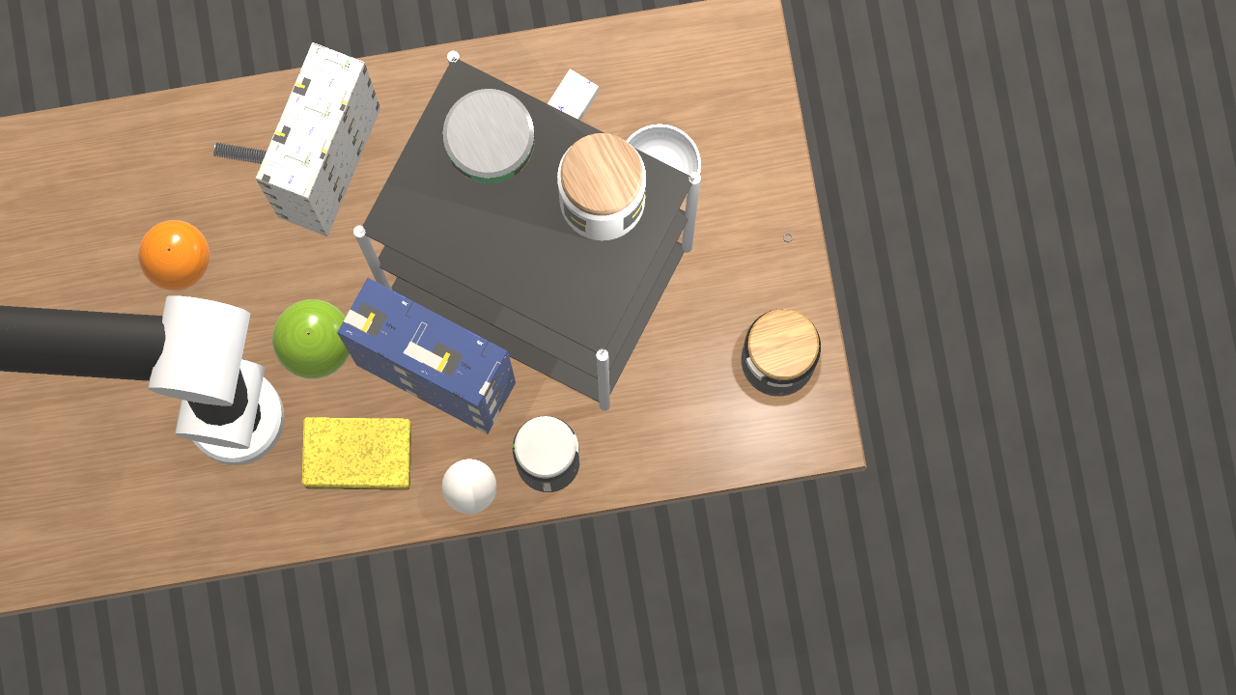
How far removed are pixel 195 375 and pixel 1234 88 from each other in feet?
5.730

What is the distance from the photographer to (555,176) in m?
2.841

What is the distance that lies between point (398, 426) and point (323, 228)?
22.1 cm

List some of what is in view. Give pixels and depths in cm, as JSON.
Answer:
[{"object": "jar", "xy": [780, 352], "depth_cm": 305.6}]

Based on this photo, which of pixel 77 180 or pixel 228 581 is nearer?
pixel 77 180

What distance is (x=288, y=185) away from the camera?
299.5cm

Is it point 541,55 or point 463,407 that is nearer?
point 463,407

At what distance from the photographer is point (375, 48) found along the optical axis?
3.888 meters

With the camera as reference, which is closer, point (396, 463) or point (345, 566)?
point (396, 463)

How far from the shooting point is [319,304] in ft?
10.235

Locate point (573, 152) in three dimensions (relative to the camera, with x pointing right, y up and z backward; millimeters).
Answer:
(-40, 175, -2719)

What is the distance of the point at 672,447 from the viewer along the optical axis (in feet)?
10.362

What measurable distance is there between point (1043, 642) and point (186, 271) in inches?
49.36

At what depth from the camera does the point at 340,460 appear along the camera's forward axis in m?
3.128

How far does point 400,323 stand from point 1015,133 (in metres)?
1.193

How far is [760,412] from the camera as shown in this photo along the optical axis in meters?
3.164

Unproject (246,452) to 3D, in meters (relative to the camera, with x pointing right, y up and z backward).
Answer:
(-0.385, -0.109, -3.123)

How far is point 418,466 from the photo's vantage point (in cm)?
315.6
